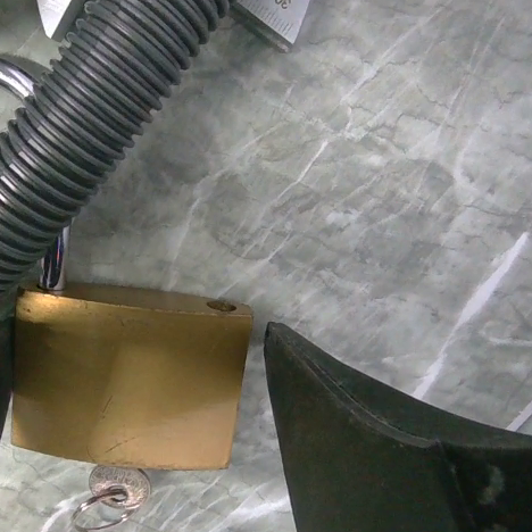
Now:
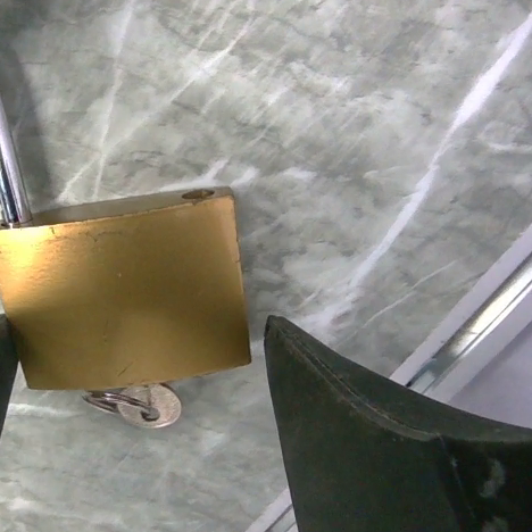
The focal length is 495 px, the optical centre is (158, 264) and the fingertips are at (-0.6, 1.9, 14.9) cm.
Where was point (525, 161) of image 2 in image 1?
[521, 353]
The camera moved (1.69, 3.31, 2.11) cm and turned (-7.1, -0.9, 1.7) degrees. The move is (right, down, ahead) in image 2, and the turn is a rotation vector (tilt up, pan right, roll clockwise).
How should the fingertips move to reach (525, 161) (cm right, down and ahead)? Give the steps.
Match in image 1: (521, 353)
Lens distortion: small
Corrected for the turn = (521, 353) rotated by (7.1, 0.9, -1.7) degrees = (530, 281)
Shift in y = 281 - 161 = 120 px
Pixels from centre = 281 - 264 = 17 px
Depth = (focal length × move down - pixels from centre × move ahead) / shift = (495 × 3.31 - 17 × 2.11) / 120 = (1638.45 - 35.87) / 120 = 1602.58 / 120 = 13.4 cm
Right of the camera = (x - centre x) × depth / focal length = (525 - 158) × 13.4 / 495 = 9.9 cm
Down from the camera = (y - centre y) × depth / focal length = (161 - 264) × 13.4 / 495 = -2.8 cm
Offset = (right, down, depth) - fingertips = (9.9, -2.8, 13.4) - (-0.6, 1.9, 14.9) = (10.5, -4.7, -1.5) cm
Is that point where the fingertips would close? no
